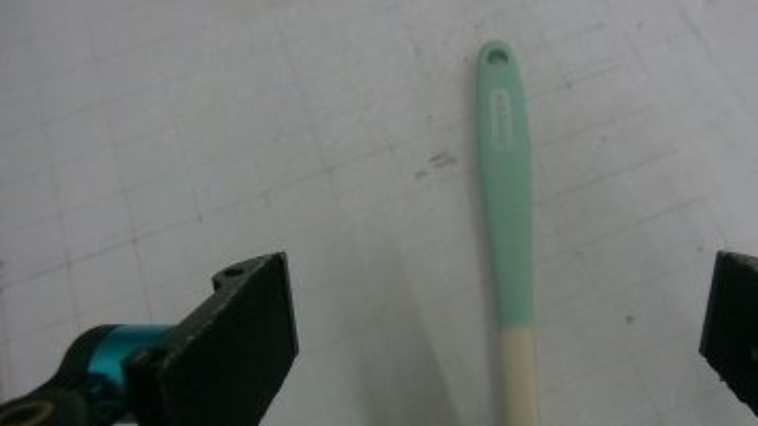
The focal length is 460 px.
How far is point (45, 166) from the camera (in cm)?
16.9
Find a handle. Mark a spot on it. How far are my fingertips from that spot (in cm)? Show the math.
Where the fingertips would meet: at (484, 280), depth ≈ 11.2 cm
Handle: at (502, 140), depth ≈ 16.6 cm
Ahead = object depth - fingertip depth = 16.6 - 11.2 = 5.4 cm
Right of the fingertips ≈ 1.1 cm
Down from the fingertips ≈ -4.7 cm
Distance = sqrt(ahead^2 + right^2 + down^2) = sqrt(5.4^2 + 1.1^2 + (-4.7)^2) = 7.2 cm
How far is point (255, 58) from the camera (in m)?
0.179
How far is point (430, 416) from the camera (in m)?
0.143
